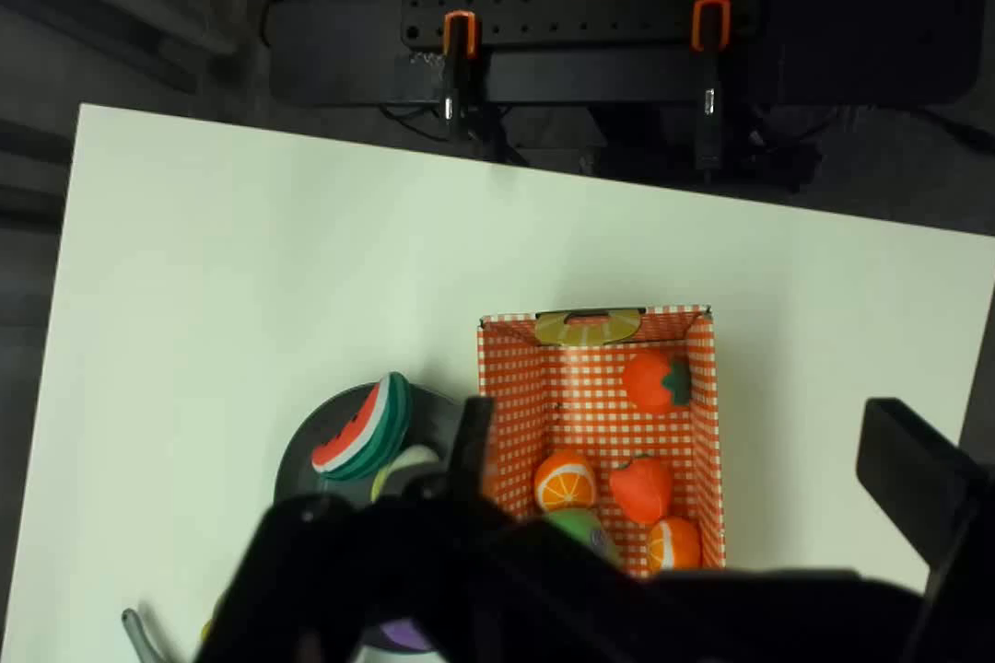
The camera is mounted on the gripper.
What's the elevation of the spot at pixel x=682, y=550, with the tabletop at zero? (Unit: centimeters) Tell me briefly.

It's 7.2 cm up.

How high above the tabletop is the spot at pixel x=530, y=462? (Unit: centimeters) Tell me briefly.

It's 5.0 cm up.

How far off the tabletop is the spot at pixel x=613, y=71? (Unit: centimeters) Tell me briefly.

It's 3.5 cm up.

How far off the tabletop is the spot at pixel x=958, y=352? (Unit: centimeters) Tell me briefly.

It's 0.0 cm up.

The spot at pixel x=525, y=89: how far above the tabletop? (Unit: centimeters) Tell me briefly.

It's 3.5 cm up.

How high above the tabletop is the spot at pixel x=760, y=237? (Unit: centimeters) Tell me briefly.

Its height is 0.0 cm.

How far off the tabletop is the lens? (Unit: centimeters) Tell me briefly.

It's 61.3 cm up.

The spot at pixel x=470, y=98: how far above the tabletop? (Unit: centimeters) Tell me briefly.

Its height is 4.0 cm.

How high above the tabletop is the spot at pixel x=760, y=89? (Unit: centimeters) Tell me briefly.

Its height is 3.0 cm.

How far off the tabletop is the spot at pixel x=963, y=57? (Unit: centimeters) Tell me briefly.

It's 3.4 cm up.

